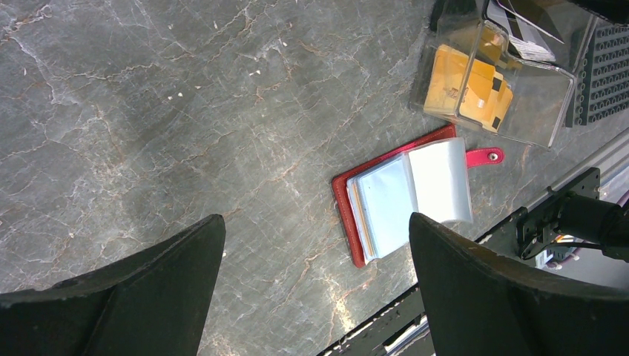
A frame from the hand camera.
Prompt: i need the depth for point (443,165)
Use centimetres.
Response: Looks like 33.8cm.

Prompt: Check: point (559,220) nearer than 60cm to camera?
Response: Yep.

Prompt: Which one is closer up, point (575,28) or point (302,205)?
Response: Point (302,205).

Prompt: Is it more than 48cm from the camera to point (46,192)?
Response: Nope.

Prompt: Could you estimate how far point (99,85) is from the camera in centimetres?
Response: About 20.7cm from the camera.

